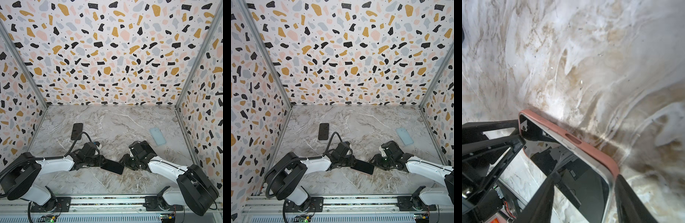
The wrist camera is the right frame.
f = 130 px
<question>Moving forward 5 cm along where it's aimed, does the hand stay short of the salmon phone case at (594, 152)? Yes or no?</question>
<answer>no</answer>
